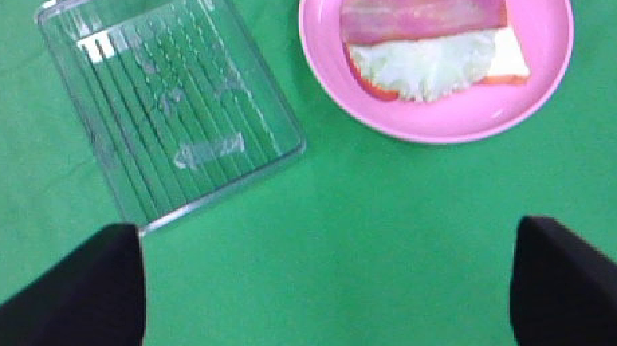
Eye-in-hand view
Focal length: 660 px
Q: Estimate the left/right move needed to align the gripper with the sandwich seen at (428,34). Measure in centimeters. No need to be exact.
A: 8 cm right.
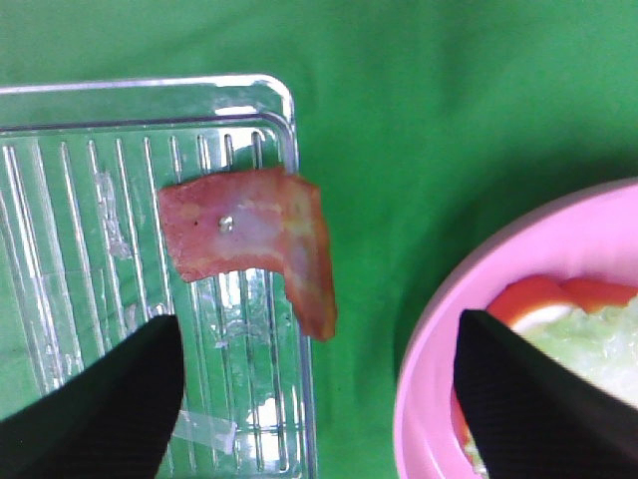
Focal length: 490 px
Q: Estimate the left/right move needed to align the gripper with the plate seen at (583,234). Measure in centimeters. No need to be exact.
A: 11 cm right.
